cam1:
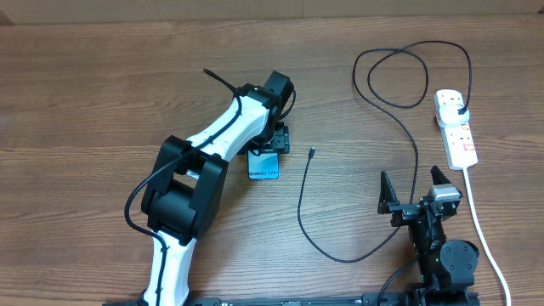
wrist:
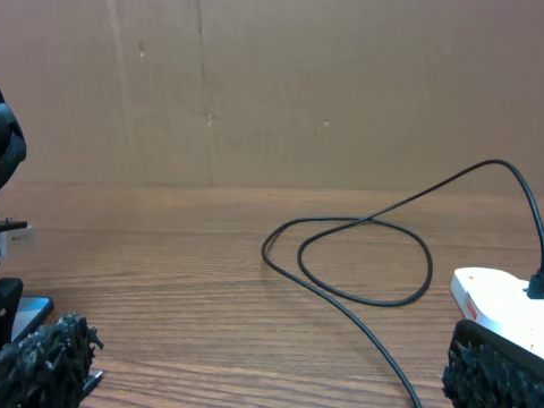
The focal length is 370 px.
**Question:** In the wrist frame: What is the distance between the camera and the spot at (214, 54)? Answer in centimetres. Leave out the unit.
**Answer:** 55.8

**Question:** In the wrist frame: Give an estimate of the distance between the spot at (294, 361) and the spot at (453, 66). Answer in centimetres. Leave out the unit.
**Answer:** 46.5

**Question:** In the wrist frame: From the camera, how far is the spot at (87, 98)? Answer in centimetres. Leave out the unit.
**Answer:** 60.7

